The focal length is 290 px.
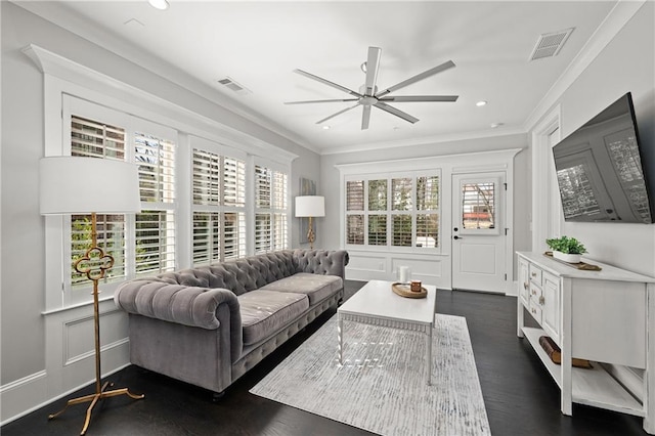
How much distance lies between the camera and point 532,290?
2471mm

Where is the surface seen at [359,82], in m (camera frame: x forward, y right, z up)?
(3.04, 0.34, 1.44)

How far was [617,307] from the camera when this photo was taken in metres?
1.71

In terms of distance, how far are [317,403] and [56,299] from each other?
1960 millimetres

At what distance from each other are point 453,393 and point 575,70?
10.2ft

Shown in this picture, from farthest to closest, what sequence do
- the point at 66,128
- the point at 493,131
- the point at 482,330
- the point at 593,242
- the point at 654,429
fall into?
1. the point at 493,131
2. the point at 482,330
3. the point at 593,242
4. the point at 66,128
5. the point at 654,429

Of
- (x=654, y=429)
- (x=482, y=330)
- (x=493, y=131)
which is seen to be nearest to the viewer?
(x=654, y=429)

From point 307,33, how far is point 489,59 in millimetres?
1696

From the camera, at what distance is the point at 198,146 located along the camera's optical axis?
125 inches

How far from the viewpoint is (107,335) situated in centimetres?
231

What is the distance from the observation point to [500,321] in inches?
136

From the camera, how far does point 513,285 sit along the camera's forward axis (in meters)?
4.60

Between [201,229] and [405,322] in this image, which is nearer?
[405,322]

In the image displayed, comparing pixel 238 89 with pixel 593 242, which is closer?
pixel 593 242

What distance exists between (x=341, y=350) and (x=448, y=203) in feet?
11.7

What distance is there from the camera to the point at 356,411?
1.85m

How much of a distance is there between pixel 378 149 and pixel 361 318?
13.0 feet

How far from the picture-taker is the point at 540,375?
7.50 feet

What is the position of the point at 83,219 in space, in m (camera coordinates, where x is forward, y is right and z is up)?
(2.17, -1.85, -0.01)

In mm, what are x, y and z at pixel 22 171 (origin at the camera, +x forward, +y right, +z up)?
(1855, -1979, 302)

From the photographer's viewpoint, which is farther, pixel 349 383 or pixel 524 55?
pixel 524 55

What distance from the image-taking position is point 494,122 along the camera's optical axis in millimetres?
4391

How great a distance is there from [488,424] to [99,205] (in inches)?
106
